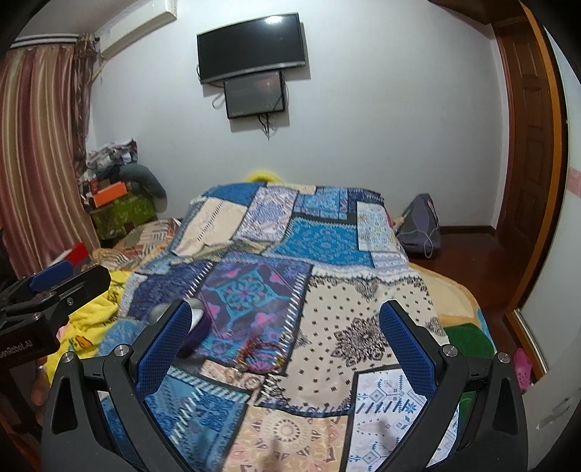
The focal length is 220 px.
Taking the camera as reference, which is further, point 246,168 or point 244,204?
point 246,168

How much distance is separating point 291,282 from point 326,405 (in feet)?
0.76

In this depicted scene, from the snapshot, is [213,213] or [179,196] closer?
[213,213]

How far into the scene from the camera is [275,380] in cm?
24.9

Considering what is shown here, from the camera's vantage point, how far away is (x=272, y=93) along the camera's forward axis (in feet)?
3.98

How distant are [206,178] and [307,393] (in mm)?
1670

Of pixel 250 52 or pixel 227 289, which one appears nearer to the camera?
pixel 227 289

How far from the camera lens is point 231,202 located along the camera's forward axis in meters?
0.84

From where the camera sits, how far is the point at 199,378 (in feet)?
0.81

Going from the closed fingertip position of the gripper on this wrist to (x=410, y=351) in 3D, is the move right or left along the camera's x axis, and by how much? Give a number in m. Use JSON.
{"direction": "right", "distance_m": 0.054}

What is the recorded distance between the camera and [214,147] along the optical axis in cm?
150.5

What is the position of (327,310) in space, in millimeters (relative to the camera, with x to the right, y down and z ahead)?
(73, 116, 351)

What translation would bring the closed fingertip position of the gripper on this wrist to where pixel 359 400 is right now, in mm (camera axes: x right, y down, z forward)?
(81, 136, 57)

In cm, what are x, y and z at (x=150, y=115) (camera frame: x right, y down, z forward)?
(-108.9, -102.9, 139.7)

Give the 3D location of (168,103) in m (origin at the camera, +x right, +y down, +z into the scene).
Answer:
(-0.896, -1.071, 1.345)

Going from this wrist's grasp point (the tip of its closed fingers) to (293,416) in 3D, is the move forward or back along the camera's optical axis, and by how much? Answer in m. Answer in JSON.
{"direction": "forward", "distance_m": 0.073}

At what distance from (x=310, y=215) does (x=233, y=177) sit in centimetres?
102.3

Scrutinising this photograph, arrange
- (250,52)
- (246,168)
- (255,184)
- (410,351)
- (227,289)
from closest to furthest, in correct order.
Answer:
(410,351) < (227,289) < (255,184) < (250,52) < (246,168)

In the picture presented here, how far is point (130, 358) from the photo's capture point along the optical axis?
0.203ft

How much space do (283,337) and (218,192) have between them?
0.71 m

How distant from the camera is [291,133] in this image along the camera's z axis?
1401 mm

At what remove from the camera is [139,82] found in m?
1.25

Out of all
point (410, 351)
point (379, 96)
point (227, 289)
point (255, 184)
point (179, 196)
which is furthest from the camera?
point (179, 196)

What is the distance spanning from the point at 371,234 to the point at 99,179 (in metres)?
1.83

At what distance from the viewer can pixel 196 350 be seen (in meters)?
0.29

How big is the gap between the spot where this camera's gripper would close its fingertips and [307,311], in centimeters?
24.0

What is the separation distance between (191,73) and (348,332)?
183.2cm
